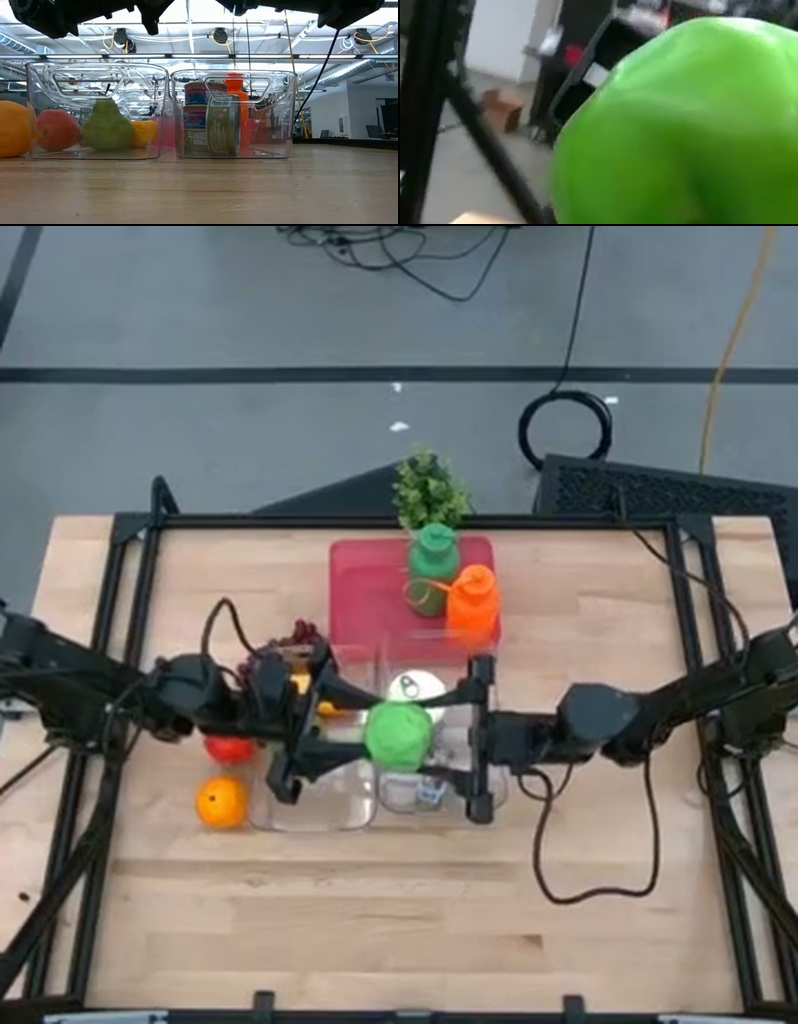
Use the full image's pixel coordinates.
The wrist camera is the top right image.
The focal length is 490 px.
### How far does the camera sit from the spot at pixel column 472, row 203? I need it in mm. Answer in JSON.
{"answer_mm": 2713}

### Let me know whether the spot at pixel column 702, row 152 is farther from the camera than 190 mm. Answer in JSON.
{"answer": false}

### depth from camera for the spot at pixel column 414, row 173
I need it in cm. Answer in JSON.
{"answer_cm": 56.4}

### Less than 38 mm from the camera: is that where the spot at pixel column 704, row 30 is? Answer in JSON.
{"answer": false}

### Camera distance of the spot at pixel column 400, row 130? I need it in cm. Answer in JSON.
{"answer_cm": 55.8}

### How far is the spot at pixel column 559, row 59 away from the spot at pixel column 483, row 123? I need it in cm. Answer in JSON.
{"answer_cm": 319.6}

